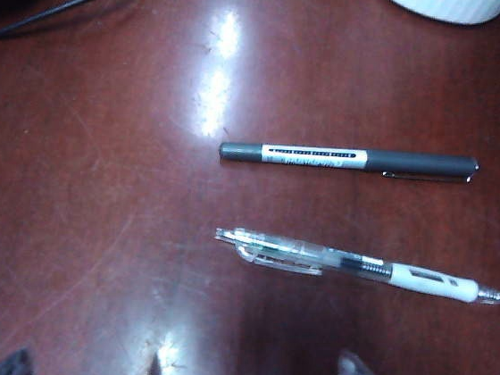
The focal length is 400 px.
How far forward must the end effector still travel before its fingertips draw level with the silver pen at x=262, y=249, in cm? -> roughly 10.3 cm
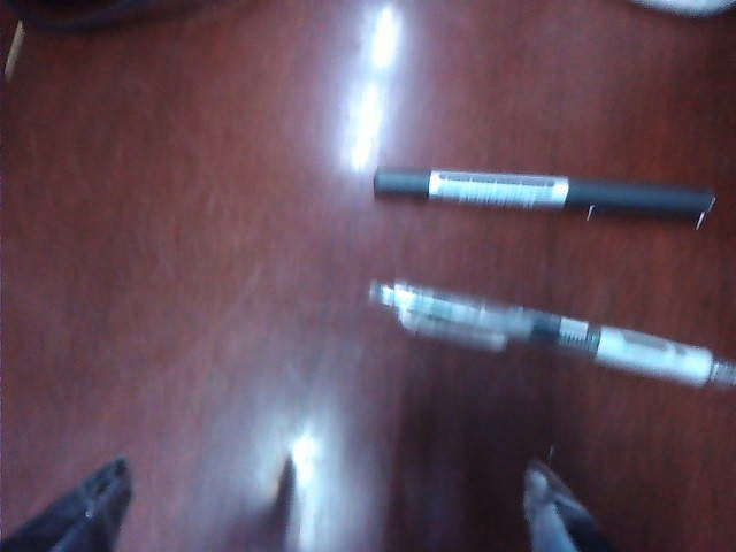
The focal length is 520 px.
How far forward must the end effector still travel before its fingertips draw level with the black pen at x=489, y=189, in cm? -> roughly 14.3 cm
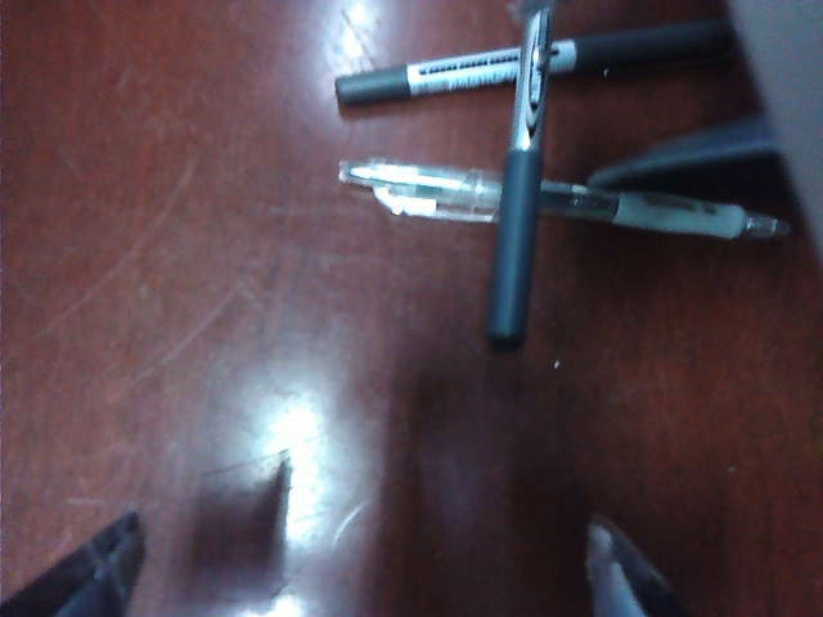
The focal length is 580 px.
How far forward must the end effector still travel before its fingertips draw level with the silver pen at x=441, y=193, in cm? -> roughly 11.4 cm
